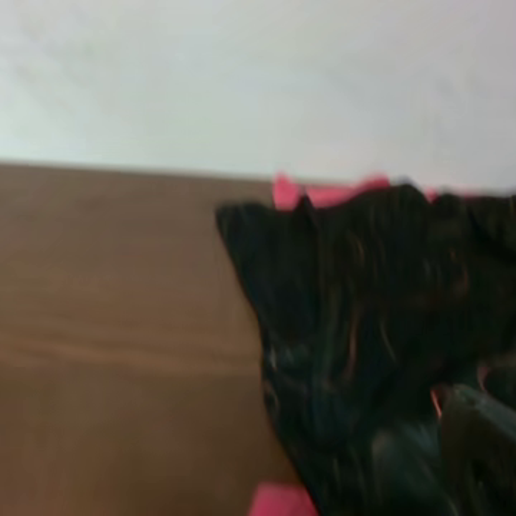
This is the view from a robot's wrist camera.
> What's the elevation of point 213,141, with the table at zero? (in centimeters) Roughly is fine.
4
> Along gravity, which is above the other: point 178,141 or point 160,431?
point 178,141
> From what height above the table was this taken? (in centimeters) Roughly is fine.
24
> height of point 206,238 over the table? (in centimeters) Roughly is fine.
0
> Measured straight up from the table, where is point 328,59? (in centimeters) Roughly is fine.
15
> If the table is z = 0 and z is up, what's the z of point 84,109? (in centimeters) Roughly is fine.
7
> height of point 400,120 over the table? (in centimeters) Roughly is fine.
9
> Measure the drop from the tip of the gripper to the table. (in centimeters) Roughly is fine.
16
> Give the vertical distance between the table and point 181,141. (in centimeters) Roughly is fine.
4
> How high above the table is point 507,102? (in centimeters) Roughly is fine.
12
